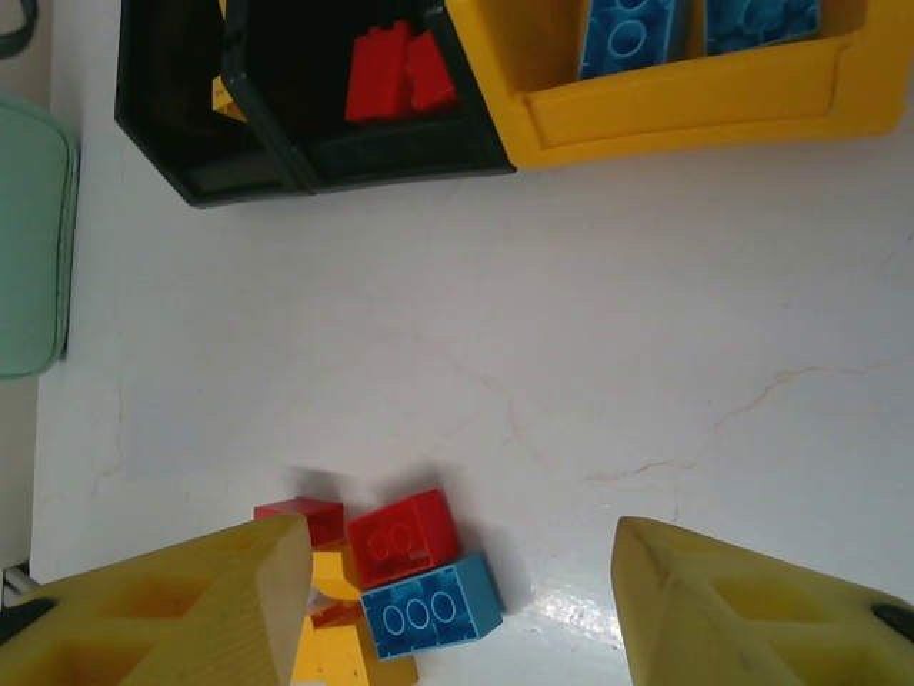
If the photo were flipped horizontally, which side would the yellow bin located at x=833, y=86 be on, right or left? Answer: left
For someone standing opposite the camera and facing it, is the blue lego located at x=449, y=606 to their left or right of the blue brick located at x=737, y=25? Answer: right
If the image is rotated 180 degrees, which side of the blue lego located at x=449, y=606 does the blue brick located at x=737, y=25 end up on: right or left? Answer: left
